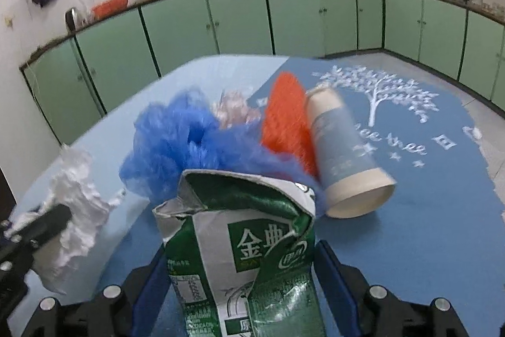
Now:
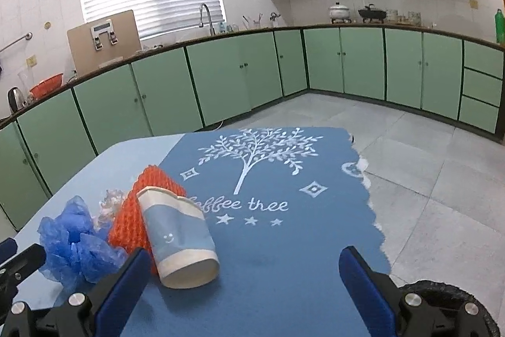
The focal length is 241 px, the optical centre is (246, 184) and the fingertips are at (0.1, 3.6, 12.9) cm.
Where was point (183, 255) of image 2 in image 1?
[375, 174]
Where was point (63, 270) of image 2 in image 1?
[170, 179]
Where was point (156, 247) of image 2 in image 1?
[339, 159]
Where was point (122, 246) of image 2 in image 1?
[284, 152]
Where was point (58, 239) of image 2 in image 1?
[173, 135]
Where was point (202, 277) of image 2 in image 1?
[361, 207]
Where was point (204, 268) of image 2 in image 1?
[372, 197]
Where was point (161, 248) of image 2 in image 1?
[347, 161]
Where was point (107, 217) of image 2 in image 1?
[223, 123]
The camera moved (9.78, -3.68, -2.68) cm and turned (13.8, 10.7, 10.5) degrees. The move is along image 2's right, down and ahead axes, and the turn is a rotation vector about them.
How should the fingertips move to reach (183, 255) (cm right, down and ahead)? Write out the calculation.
Same point in image 1: (375, 174)
Lens distortion: too large to triangulate
Depth ≈ 16.6 cm
Right of the camera ≈ -4.5 cm
Down from the camera ≈ 5.1 cm
Offset = (right, down, depth) - fingertips = (-4.5, 5.1, 16.6) - (0.1, 3.6, 12.9) = (-4.6, 1.5, 3.7) cm
Between the fingers? no
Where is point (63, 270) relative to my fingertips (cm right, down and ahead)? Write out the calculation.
Same point in image 1: (170, 179)
Lens distortion: too large to triangulate
Depth ≈ 17.0 cm
Right of the camera ≈ -17.5 cm
Down from the camera ≈ 8.2 cm
Offset = (right, down, depth) - fingertips = (-17.5, 8.2, 17.0) - (0.1, 3.6, 12.9) = (-17.6, 4.6, 4.1) cm
Between the fingers? no
